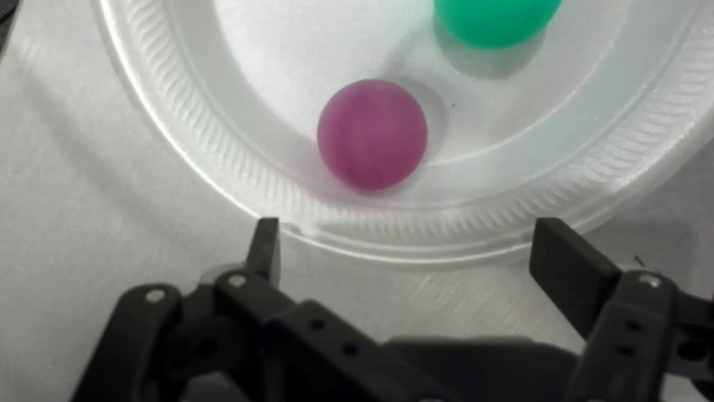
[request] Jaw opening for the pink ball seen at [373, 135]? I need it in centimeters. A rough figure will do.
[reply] Approx. 4 cm.
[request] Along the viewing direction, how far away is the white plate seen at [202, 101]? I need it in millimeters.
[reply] Approx. 182 mm.
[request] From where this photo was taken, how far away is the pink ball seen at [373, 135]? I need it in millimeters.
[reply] Approx. 162 mm.
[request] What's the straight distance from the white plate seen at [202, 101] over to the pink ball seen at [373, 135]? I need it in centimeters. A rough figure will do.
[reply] Approx. 7 cm.
